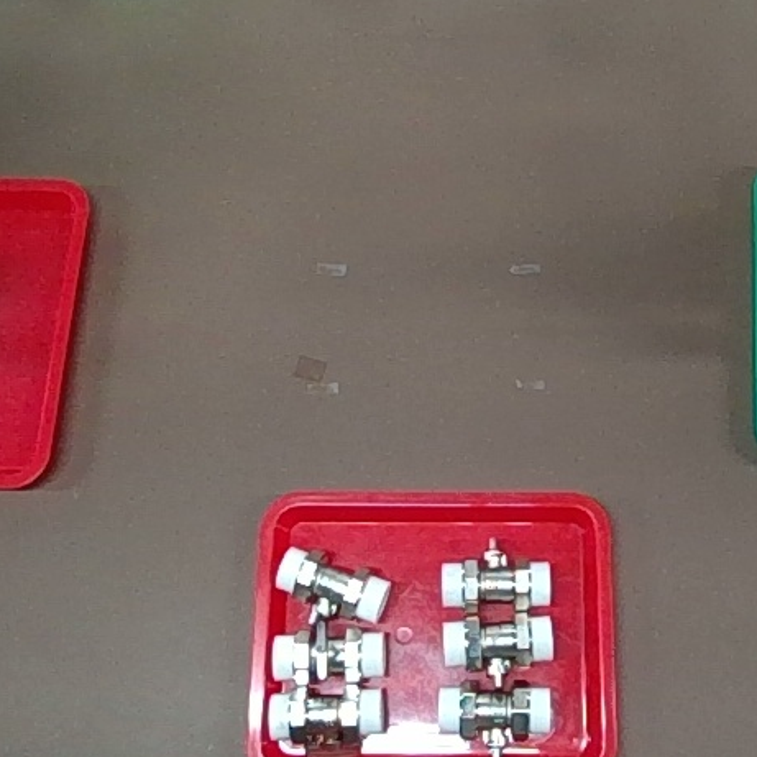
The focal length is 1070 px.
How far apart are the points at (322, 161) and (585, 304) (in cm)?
33.3
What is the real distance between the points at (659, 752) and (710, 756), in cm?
4.7
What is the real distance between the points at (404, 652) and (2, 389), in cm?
49.2
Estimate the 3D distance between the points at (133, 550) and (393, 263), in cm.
39.3
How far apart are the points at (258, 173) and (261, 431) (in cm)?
29.4
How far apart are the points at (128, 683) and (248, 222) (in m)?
0.486
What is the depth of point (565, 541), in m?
1.050
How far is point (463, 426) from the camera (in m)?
1.089
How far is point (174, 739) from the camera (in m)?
0.995
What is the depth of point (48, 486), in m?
1.069
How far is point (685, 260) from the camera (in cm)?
114.9
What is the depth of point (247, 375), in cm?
111.0
